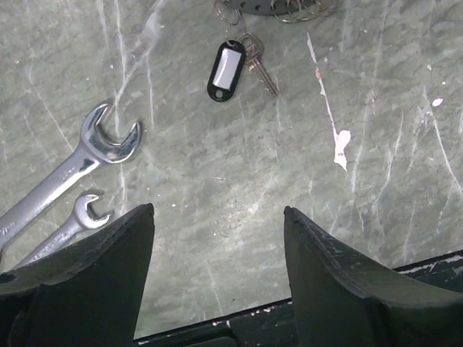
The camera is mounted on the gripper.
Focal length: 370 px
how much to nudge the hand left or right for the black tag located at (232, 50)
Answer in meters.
0.004 m to the right
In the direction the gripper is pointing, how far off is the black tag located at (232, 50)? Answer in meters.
about 0.173 m
